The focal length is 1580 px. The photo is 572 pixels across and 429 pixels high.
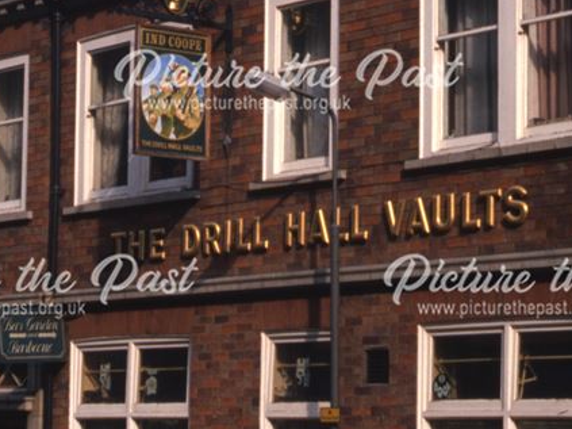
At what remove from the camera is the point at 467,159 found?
51.5 ft

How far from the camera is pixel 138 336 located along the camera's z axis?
762 inches

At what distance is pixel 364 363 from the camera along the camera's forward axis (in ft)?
54.2

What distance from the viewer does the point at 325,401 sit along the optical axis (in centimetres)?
1714

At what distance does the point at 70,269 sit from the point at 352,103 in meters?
5.19

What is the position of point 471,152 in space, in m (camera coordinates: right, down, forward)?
(1.84, -0.62, 15.69)

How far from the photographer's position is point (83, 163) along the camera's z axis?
2045 cm

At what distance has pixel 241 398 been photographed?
17.8 meters

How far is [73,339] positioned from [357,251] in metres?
5.15

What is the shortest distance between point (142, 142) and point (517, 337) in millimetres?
4832

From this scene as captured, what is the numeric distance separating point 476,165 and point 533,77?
1027 millimetres

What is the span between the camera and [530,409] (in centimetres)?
1501

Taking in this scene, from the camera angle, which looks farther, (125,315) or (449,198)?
(125,315)

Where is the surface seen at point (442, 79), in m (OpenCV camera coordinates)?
(1.62, -1.39, 16.37)

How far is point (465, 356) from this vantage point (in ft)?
51.9

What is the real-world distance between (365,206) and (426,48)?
1769 mm

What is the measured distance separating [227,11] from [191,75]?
117 cm

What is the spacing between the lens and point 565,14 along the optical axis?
15266mm

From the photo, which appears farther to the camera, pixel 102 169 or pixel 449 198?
pixel 102 169

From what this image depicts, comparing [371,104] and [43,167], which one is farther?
[43,167]

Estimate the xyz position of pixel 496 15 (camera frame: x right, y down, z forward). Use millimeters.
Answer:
(2122, -1997, 15983)
